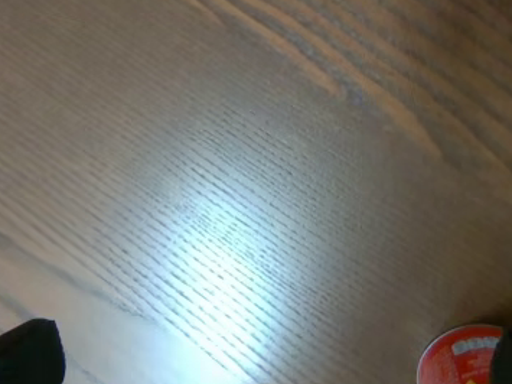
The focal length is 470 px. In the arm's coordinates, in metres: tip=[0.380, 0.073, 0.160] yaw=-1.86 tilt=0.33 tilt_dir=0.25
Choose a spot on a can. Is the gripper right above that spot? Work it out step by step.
Can: at (453, 368)
Going straight down, the gripper lands at: (325, 190)
Error right in the image: about 0.069 m
Error up in the image: about -0.082 m
Image right, in the arm's axes = (cos(yaw), sin(yaw)) = (cos(-1.86), sin(-1.86)) = (-0.285, -0.958)
Image up, in the arm's axes = (-sin(yaw), cos(yaw)) = (0.958, -0.285)
Move = error right * image right + error up * image up = 0.069 * (-0.285, -0.958) + (-0.082) * (0.958, -0.285) = (-0.098, -0.043) m
Target = tip + move = (0.380, 0.073) + (-0.098, -0.043) = (0.282, 0.030) m
Length of the move = sqrt((-0.098)^2 + (-0.043)^2) = 0.107 m
Lined up (within 0.02 m)? 0.107 >= 0.02, so no
